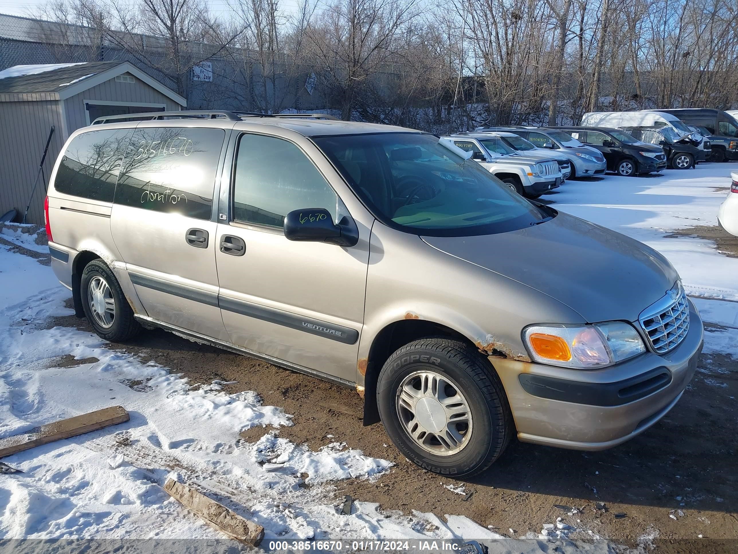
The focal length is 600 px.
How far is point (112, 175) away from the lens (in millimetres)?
4828

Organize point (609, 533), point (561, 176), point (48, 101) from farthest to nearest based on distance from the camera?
point (561, 176)
point (48, 101)
point (609, 533)

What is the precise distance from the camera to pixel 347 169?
11.9ft

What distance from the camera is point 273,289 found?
12.2 feet

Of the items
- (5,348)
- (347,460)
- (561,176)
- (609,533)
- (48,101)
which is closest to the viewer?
(609,533)

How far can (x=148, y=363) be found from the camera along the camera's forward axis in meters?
4.75

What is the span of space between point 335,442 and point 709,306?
13.8ft

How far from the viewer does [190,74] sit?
78.3 feet

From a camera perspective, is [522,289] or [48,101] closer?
[522,289]

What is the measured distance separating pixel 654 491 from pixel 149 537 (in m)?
2.53

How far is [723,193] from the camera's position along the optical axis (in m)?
14.6

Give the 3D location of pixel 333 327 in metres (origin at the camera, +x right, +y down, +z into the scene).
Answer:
(-0.21, 0.29, 3.49)

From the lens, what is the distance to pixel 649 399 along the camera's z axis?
115 inches

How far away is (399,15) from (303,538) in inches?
997

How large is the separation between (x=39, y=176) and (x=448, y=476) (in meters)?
10.9

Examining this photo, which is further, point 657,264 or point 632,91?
point 632,91

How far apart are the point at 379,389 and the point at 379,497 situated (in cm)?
57

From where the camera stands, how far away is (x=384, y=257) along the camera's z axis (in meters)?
3.26

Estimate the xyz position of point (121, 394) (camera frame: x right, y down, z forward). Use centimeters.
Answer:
(-174, 83, 419)

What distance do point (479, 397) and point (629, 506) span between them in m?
0.94

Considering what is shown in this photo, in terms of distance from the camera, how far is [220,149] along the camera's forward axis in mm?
4105

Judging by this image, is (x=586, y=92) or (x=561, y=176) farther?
(x=586, y=92)

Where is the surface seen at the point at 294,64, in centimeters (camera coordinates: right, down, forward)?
(-328, -942, 2639)
